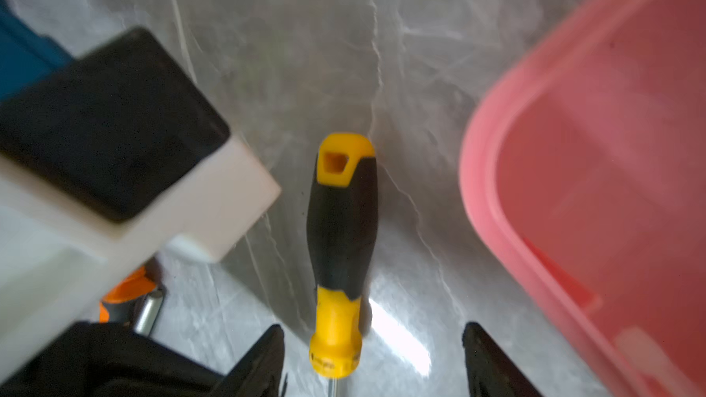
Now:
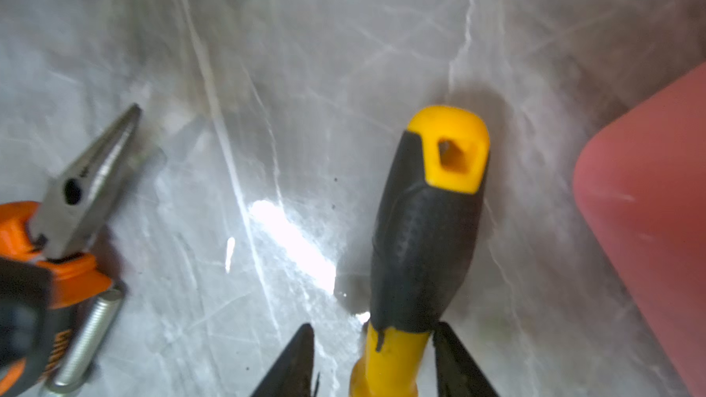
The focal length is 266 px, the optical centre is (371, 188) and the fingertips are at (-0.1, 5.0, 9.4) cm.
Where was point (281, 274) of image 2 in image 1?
[271, 268]
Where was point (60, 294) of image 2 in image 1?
[122, 293]
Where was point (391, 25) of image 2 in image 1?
[328, 82]
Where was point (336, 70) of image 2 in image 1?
[296, 116]
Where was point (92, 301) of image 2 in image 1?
[144, 299]
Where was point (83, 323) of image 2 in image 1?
[138, 317]
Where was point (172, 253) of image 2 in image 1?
[196, 261]
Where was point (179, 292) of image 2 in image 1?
[202, 289]
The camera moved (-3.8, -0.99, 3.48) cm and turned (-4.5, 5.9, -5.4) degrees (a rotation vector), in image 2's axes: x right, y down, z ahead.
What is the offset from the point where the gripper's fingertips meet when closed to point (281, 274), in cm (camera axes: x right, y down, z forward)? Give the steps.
Same point in image 1: (271, 268)
Lens distortion: small
Without the rotation = (271, 268) rotated by (4.5, -5.9, 5.4) degrees = (234, 238)
Disparity in x = 234 - 281 = -47 px
Pixels from centre = 234 - 371 = -137 px
Depth = (focal length * move right - pixels from centre * move ahead) / disparity = (266 * (-3.8) - (-137) * 3.48) / (-47) = (-1010.8 - (-476.76)) / (-47) = -534.04 / (-47) = 11.4 cm
Right of the camera ~ -3.8 cm
Down from the camera ~ 3.4 cm
From the fingertips = (right, down, depth) - fingertips = (-3.8, 3.4, 11.4) - (-0.1, 5.0, 9.4) = (-3.7, -1.6, 2.0) cm
Between the fingers? no
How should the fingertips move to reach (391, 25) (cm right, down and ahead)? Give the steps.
Same point in image 1: (328, 82)
Lens distortion: small
Without the rotation = (328, 82) rotated by (4.5, -5.9, 5.4) degrees = (309, 49)
Disparity in x = 309 - 391 = -82 px
Pixels from centre = 309 - 371 = -62 px
Depth = (focal length * move right - pixels from centre * move ahead) / disparity = (266 * (-3.8) - (-62) * 3.48) / (-82) = (-1010.8 - (-215.76)) / (-82) = -795.04 / (-82) = 9.7 cm
Right of the camera ~ 0.7 cm
Down from the camera ~ -5.6 cm
From the fingertips = (right, down, depth) - fingertips = (0.7, -5.6, 9.7) - (-0.1, 5.0, 9.4) = (0.8, -10.6, 0.3) cm
Between the fingers? no
